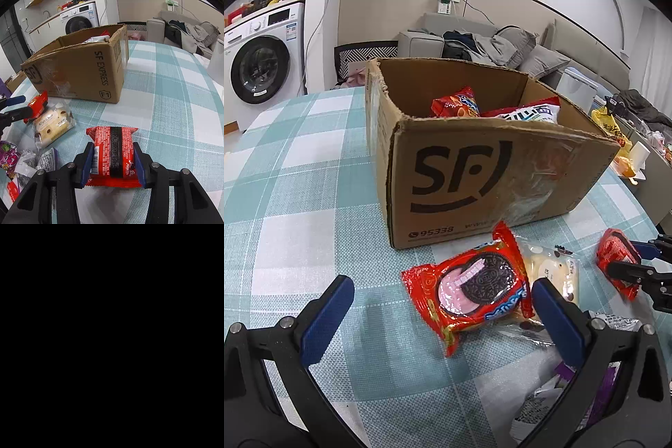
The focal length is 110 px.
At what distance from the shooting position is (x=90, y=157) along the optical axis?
0.093 meters

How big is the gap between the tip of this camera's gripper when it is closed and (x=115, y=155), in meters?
0.028

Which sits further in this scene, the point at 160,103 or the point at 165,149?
the point at 160,103

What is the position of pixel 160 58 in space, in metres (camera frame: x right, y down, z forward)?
(0.165, -0.189, 0.303)

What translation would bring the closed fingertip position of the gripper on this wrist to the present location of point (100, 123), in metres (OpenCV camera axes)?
(-0.021, -0.026, 0.047)

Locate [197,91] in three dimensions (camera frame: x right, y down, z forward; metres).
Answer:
(0.212, -0.056, 0.197)

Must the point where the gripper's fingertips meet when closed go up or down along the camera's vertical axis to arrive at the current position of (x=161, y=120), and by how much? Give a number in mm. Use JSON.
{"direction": "up", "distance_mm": 32}

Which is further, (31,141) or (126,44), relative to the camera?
(126,44)

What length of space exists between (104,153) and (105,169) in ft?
0.053

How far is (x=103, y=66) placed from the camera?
13.1 centimetres

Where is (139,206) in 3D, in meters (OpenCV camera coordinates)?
(0.035, 0.119, 0.090)

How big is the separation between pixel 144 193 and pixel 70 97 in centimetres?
22.0

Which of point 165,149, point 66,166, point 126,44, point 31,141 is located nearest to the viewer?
point 66,166

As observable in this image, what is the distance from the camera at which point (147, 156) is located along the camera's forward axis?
0.086m

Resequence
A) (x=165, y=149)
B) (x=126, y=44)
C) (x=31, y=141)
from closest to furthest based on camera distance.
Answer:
(x=165, y=149) < (x=31, y=141) < (x=126, y=44)

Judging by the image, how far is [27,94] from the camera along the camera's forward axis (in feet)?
0.915

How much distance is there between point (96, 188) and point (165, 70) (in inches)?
12.20

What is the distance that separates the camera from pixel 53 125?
162 millimetres

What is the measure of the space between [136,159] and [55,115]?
15.5 centimetres

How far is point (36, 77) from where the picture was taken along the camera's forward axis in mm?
182

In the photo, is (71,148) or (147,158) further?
(71,148)

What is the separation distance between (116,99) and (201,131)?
0.170m

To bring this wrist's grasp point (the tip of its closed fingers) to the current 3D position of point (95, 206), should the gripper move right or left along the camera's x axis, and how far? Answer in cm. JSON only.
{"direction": "left", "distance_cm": 2.4}

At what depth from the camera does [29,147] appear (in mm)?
157

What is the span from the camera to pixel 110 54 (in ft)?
0.380

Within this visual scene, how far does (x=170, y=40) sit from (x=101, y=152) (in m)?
1.361

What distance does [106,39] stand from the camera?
4.33 inches
